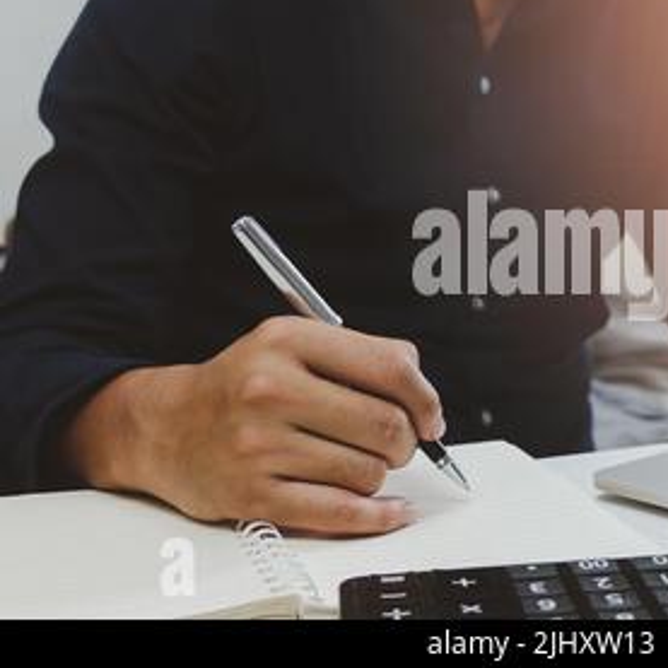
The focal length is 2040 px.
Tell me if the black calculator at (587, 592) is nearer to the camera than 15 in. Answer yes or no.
No.
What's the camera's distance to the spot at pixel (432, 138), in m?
1.122
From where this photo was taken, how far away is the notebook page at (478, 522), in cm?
77.0
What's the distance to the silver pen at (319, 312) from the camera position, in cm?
79.4
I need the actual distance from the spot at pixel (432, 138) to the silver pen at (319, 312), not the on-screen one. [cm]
34.1
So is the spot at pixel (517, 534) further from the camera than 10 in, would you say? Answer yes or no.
Yes.
